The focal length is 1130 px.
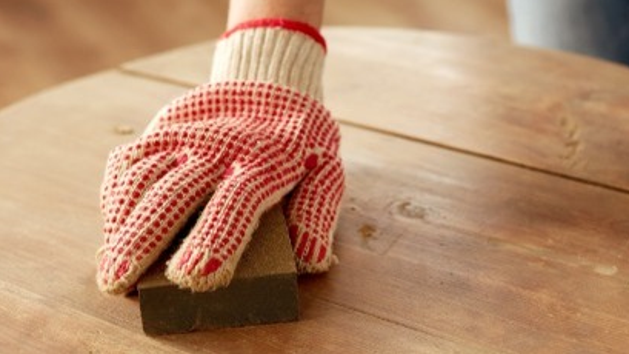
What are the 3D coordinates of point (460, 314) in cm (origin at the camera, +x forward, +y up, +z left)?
(68, -8, -9)

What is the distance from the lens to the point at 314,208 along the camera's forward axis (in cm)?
72

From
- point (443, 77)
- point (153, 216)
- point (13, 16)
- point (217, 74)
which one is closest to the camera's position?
point (153, 216)

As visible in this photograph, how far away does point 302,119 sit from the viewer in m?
0.75

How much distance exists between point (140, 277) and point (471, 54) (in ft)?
1.46

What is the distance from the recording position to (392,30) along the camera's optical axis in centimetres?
107

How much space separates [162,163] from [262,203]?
7 cm

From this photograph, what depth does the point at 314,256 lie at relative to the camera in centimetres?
71

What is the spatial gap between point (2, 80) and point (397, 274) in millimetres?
1805

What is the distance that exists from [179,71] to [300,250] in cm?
33

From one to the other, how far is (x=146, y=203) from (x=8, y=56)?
190 cm

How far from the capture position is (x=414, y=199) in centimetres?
80

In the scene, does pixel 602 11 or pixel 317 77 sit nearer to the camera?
pixel 317 77

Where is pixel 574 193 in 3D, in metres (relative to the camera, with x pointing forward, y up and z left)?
(0.80, -0.01, -0.19)

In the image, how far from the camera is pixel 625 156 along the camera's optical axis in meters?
0.84

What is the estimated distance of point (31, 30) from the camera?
2600 mm

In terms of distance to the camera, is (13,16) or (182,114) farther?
(13,16)

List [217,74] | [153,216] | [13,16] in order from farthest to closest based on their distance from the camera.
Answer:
1. [13,16]
2. [217,74]
3. [153,216]

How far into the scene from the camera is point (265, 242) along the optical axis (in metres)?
0.69

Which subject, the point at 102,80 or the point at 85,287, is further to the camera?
the point at 102,80

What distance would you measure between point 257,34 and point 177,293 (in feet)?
0.71

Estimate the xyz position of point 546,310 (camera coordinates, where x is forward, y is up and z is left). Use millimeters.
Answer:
(677, -81, -141)

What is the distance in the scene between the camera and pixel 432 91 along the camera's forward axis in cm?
95
